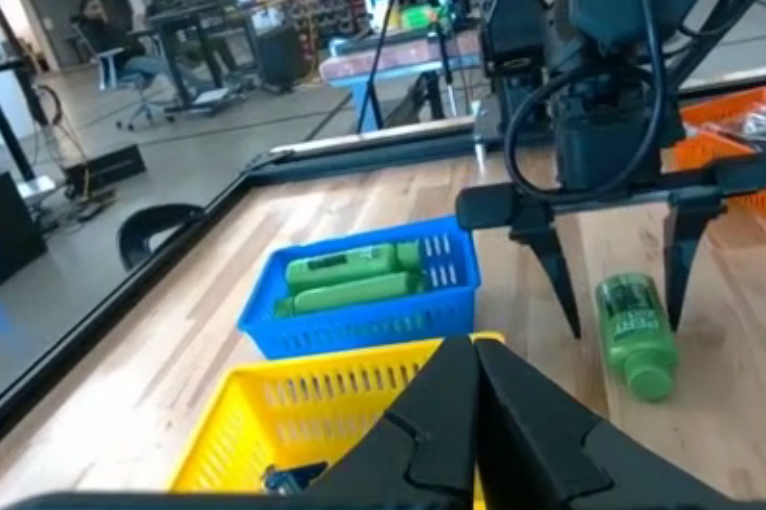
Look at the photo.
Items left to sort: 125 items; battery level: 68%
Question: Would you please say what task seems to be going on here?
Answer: The robot arms seem to be sorting items into baskets.

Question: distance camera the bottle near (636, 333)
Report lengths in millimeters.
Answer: Around 357mm.

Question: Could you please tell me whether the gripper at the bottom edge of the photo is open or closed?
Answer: The gripper at the bottom edge appears to be closed, with its fingers together.

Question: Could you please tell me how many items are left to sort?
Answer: There are 125 items left to sort.

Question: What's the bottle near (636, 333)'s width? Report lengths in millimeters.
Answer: Around 39mm.

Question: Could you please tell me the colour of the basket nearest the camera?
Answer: Bright yellow

